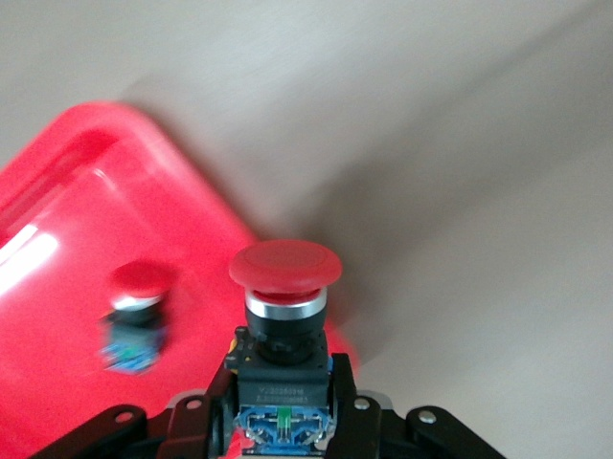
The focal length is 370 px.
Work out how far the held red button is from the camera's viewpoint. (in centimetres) 12.9 centimeters.
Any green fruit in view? No.
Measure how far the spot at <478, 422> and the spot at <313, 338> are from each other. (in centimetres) 27.4 centimeters.
